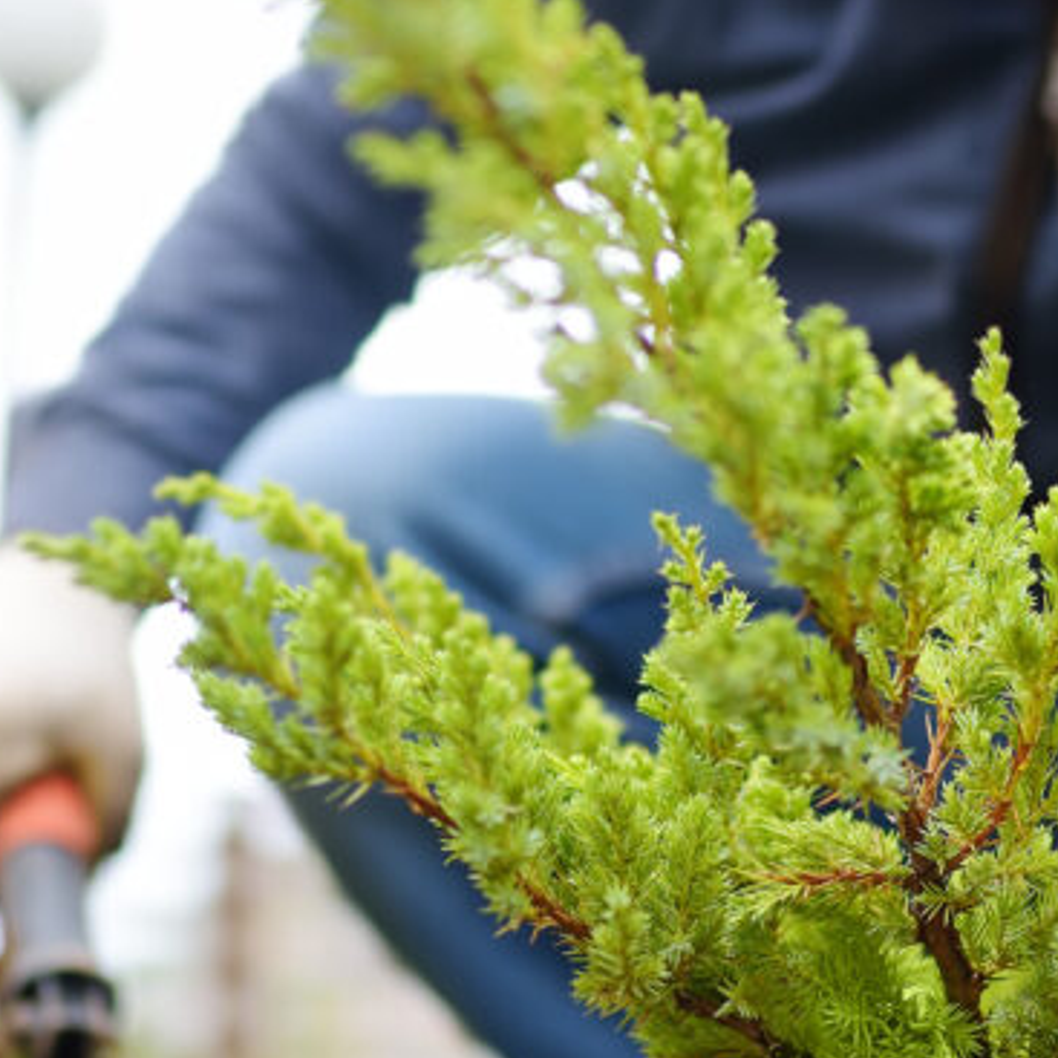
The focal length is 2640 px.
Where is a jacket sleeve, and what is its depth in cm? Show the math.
Location: (223, 312)
Opposite edges: (38, 526), (396, 116)
Size in the image = sqrt((396 - 38)**2 + (526 - 116)**2) = 544 px
True size ~ 24.3 cm
Distance from the camera = focal length * true size / size in the image = 2640 * 24.3 / 544 = 117.9 cm
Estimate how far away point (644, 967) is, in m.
0.65
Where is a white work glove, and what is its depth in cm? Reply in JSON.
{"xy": [1, 699], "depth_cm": 96.9}
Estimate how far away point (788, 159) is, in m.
1.14
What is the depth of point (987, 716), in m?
0.66
